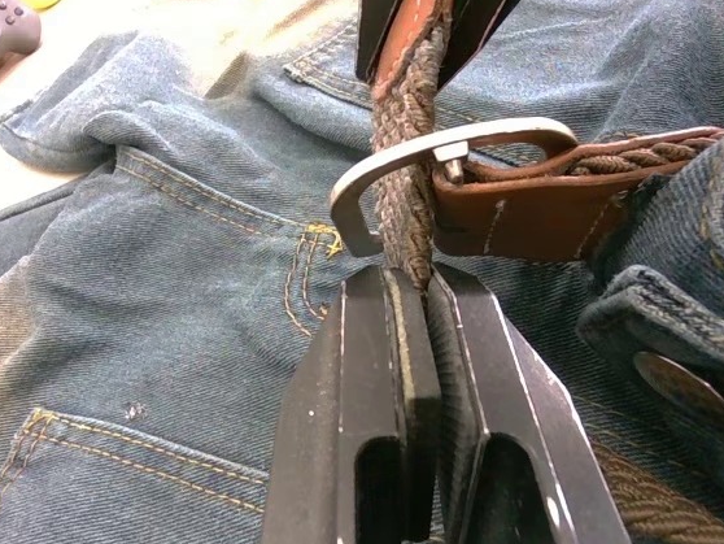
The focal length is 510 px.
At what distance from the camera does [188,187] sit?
20.7 centimetres

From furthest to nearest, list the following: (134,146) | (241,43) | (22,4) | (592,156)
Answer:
(22,4) → (241,43) → (134,146) → (592,156)

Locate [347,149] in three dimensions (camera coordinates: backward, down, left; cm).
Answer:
(-19.8, -4.7, 0.6)

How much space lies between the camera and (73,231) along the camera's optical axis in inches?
7.94

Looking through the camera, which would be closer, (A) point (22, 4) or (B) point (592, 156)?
(B) point (592, 156)

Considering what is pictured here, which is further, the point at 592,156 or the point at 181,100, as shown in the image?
the point at 181,100

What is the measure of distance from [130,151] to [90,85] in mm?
94

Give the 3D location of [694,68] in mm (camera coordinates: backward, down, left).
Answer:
(-147, -61, -99)

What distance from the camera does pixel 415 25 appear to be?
3.74 inches

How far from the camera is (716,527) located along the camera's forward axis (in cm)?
7.0

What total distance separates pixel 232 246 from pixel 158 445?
7.3 cm

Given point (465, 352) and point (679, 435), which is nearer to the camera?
point (465, 352)

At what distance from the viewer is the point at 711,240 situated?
0.07 metres

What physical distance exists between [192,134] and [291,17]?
4.10 inches

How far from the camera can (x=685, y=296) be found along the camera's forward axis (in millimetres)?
74

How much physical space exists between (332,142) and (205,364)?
0.322 feet

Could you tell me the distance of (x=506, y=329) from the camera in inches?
2.72

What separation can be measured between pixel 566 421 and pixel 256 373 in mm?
114

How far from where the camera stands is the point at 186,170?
0.21 meters

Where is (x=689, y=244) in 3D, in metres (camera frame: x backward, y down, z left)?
(-0.075, -0.004, -0.050)

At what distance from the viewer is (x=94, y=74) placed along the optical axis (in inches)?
12.00

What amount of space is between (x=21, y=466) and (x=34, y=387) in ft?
0.09

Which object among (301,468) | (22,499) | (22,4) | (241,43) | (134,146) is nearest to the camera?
(301,468)
